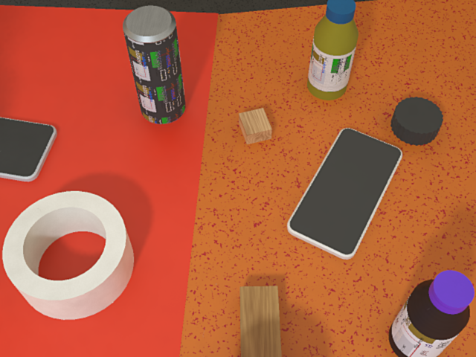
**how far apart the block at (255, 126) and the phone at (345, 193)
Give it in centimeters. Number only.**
12.6

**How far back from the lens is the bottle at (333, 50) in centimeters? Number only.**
62.6

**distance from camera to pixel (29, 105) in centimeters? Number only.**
68.9

